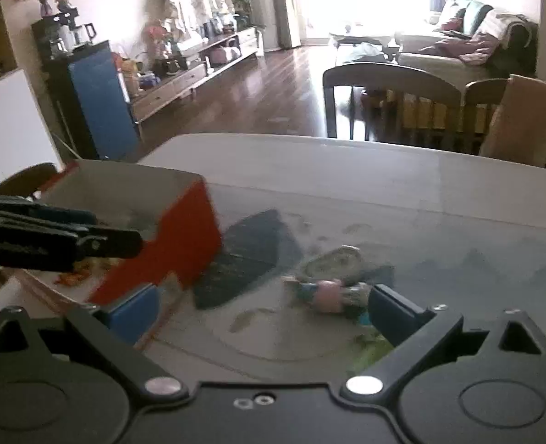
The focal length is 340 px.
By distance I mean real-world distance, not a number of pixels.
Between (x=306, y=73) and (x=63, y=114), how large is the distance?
2.586 metres

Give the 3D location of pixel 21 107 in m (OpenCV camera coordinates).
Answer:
(-1.506, -0.671, 1.556)

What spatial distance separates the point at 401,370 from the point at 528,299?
374 mm

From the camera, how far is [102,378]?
0.056m

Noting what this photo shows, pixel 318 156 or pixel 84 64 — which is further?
pixel 84 64

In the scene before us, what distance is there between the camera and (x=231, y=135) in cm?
72.3

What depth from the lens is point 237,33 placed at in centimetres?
367.7

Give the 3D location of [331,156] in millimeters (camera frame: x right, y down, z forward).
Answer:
(105, -116, 599)

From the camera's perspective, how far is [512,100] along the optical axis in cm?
78.4

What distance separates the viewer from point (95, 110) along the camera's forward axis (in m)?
2.092

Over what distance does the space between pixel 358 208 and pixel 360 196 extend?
0.092 ft

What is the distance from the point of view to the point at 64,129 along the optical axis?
2.102 meters

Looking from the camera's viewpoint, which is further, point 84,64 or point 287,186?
point 84,64

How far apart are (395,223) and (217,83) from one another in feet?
12.060

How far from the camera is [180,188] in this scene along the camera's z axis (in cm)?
42.9

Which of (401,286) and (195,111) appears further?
(195,111)

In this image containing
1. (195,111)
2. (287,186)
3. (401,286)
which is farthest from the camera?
(195,111)

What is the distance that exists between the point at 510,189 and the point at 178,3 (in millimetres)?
3543

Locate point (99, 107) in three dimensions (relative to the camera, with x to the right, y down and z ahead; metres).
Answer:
(-1.237, -0.808, 2.124)

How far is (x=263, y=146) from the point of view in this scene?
660mm

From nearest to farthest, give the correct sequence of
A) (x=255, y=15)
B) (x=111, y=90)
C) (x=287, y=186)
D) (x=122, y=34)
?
(x=287, y=186) < (x=111, y=90) < (x=122, y=34) < (x=255, y=15)

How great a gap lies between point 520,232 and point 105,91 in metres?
2.520

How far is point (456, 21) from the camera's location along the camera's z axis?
8.162 feet
